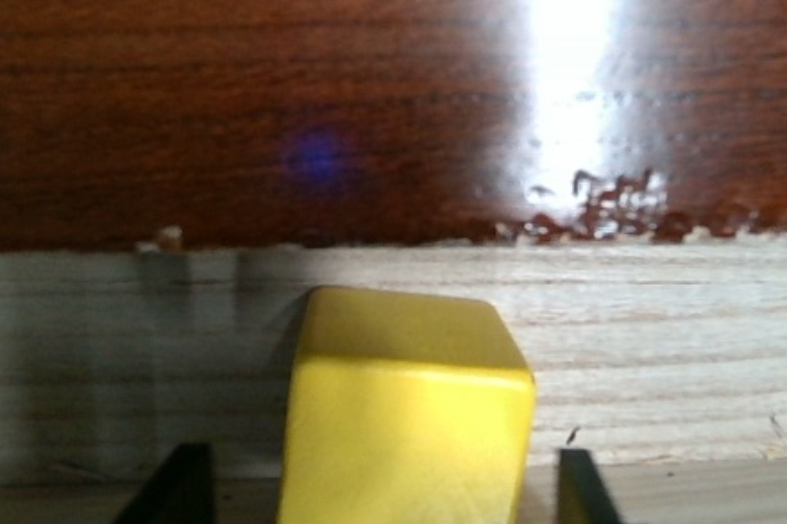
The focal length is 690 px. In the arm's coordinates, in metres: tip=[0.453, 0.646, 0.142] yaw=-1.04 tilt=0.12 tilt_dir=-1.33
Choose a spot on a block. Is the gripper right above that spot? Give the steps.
Block: at (405, 440)
Going straight down, the gripper lands at: (390, 474)
Error right in the image ≈ 0.002 m
Error up in the image ≈ 0.020 m
Image right, in the arm's axes = (cos(yaw), sin(yaw)) = (cos(-1.04), sin(-1.04)) = (0.506, -0.862)
Image up, in the arm's axes = (-sin(yaw), cos(yaw)) = (0.862, 0.506)
Move = error right × image right + error up × image up = 0.002 × (0.506, -0.862) + 0.020 × (0.862, 0.506) = (0.018, 0.008) m
New position = tip + move = (0.453, 0.646) + (0.018, 0.008) = (0.471, 0.654) m
Distance to move = √(0.018² + 0.008²) = 0.01970 m
Lined up (within 0.02 m)? 0.01970 < 0.02, so yes
